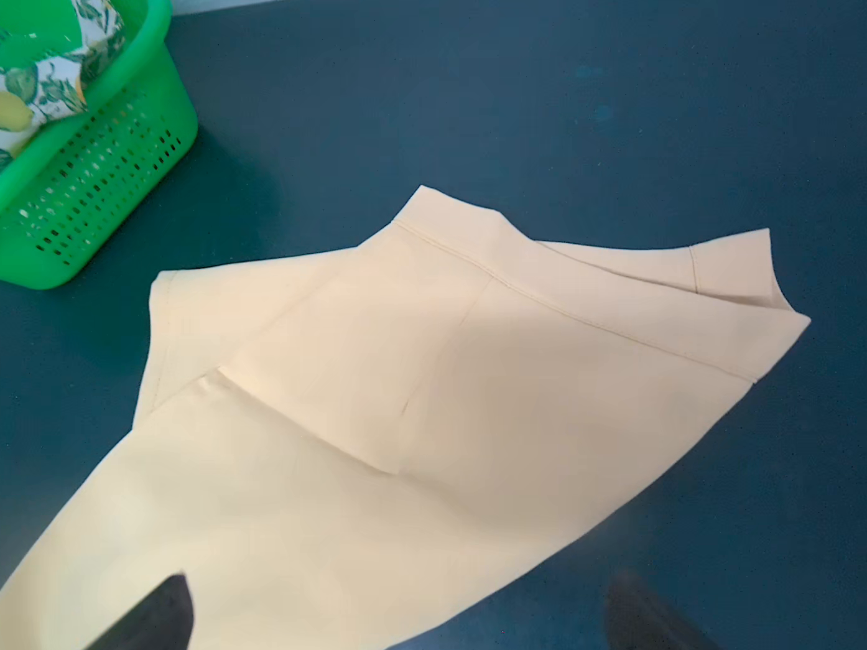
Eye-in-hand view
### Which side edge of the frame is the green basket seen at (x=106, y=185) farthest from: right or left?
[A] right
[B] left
A

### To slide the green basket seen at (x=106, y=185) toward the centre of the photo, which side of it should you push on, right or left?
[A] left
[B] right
A

